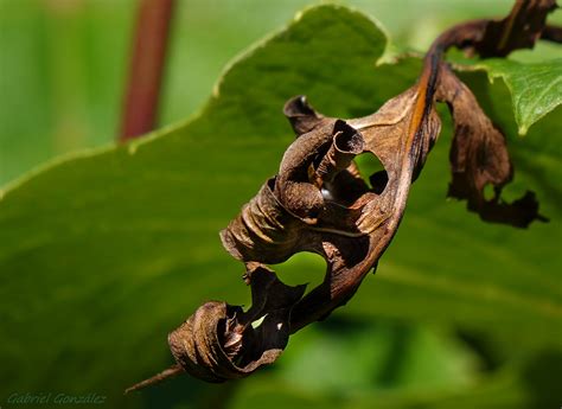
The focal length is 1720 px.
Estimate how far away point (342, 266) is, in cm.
31.5
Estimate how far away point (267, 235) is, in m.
0.317
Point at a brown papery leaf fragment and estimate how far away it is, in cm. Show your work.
Location: (481, 159)
Endpoints: (442, 68), (513, 225)
Span in pixels = √((513 − 442)² + (225 − 68)²) = 172 px
Actual span ≈ 3.5 cm
Depth = focal length × actual span / span in pixels = 1720 × 3.5 / 172 = 35.0 cm
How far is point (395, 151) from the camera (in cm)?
32.9
